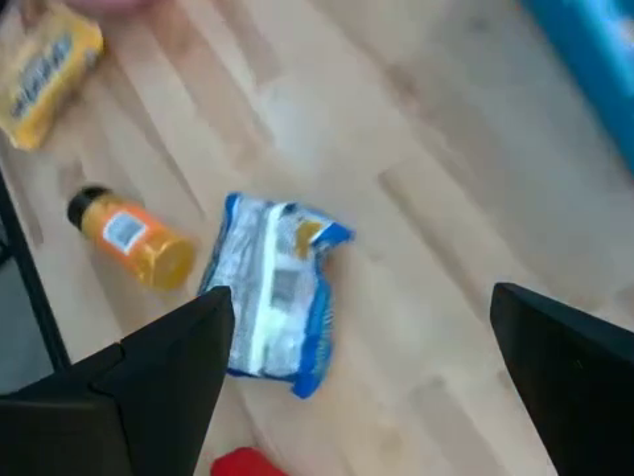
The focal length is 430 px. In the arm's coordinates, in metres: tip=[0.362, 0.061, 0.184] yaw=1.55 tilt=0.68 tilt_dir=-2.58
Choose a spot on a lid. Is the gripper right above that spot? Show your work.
Lid: pixel (90, 192)
Going straight down, the gripper lands at: (470, 316)
Error right in the picture ≈ -0.292 m
Error up in the picture ≈ 0.101 m
Picture right, in the arm's axes = (cos(yaw), sin(yaw)) = (cos(1.55), sin(1.55)) = (0.021, 1.000)
Picture up, in the arm's axes = (-sin(yaw), cos(yaw)) = (-1.000, 0.021)
Move = error right × picture right + error up × picture up = -0.292 × (0.021, 1.000) + 0.101 × (-1.000, 0.021) = (-0.107, -0.290) m
Goal = tip + move = (0.362, 0.061) + (-0.107, -0.290) = (0.255, -0.229) m
Length of the move = √((-0.107)² + (-0.290)²) = 0.309 m
Lined up (within 0.02 m)? 0.309 ≥ 0.02, so no
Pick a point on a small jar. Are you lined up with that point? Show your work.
Small jar: pixel (145, 245)
Going straight down, the gripper lands at: (470, 316)
Error right in the picture ≈ -0.224 m
Error up in the picture ≈ 0.052 m
Picture right, in the arm's axes = (cos(yaw), sin(yaw)) = (cos(1.55), sin(1.55)) = (0.021, 1.000)
Picture up, in the arm's axes = (-sin(yaw), cos(yaw)) = (-1.000, 0.021)
Move = error right × picture right + error up × picture up = -0.224 × (0.021, 1.000) + 0.052 × (-1.000, 0.021) = (-0.057, -0.223) m
Goal = tip + move = (0.362, 0.061) + (-0.057, -0.223) = (0.305, -0.162) m
Length of the move = √((-0.057)² + (-0.223)²) = 0.230 m
Lined up (within 0.02 m)? 0.230 ≥ 0.02, so no
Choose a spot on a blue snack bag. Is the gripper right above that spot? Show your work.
Blue snack bag: pixel (278, 237)
Going straight down, the gripper lands at: (470, 316)
Error right in the picture ≈ -0.116 m
Error up in the picture ≈ 0.053 m
Picture right, in the arm's axes = (cos(yaw), sin(yaw)) = (cos(1.55), sin(1.55)) = (0.021, 1.000)
Picture up, in the arm's axes = (-sin(yaw), cos(yaw)) = (-1.000, 0.021)
Move = error right × picture right + error up × picture up = -0.116 × (0.021, 1.000) + 0.053 × (-1.000, 0.021) = (-0.055, -0.115) m
Goal = tip + move = (0.362, 0.061) + (-0.055, -0.115) = (0.307, -0.054) m
Length of the move = √((-0.055)² + (-0.115)²) = 0.127 m
Lined up (within 0.02 m)? 0.127 ≥ 0.02, so no
